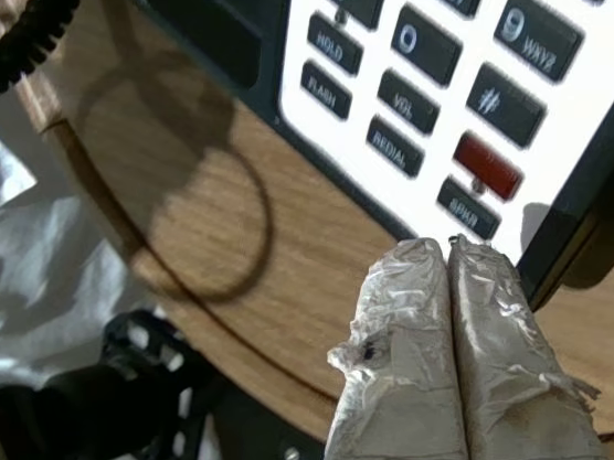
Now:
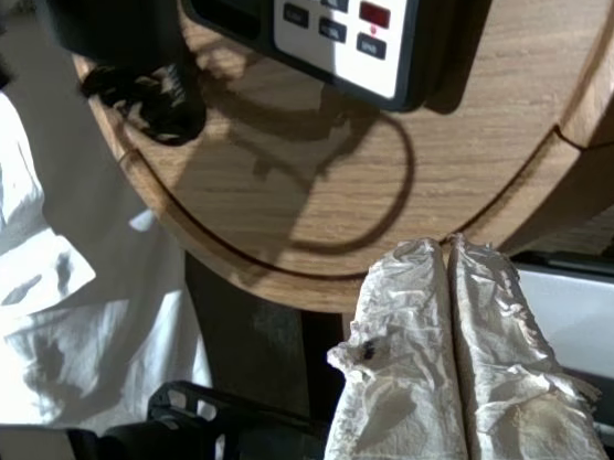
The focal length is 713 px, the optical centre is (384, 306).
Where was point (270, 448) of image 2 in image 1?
[243, 424]
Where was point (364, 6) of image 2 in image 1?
[470, 143]
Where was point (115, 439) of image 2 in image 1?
[58, 392]
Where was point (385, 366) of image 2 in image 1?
on the gripper
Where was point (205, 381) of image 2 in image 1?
hidden
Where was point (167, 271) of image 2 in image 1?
hidden
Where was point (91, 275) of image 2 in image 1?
[30, 182]
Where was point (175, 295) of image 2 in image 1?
hidden
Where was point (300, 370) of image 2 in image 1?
hidden
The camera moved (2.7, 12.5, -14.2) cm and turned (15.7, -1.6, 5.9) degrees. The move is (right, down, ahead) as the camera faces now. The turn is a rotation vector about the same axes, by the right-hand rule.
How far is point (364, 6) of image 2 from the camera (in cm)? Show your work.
In image 1: (470, 143)
Lens distortion: small
With the camera's turn undone = (470, 143) rotated by (-15.7, 1.6, -5.9) degrees = (481, 332)
Parallax in y = 332 − 6 = 326 px
Pixels from centre = 332 − 306 = 26 px
Depth = (focal length × move down − pixels from centre × move ahead) / parallax = (713 × 12.5 − 26 × (-14.2)) / 326 = (8912.5 − (-369.2)) / 326 = 9281.7 / 326 = 28.5 cm
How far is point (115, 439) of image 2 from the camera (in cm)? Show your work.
In image 1: (58, 392)
Lens distortion: small
With the camera's turn undone = (58, 392) rotated by (-15.7, 1.6, -5.9) degrees = (78, 635)
Parallax in y = 635 − 439 = 196 px
Pixels from centre = 635 − 306 = 329 px
Depth = (focal length × move down − pixels from centre × move ahead) / parallax = (713 × 12.5 − 329 × (-14.2)) / 196 = (8912.5 − (-4671.8)) / 196 = 13584.3 / 196 = 69.3 cm
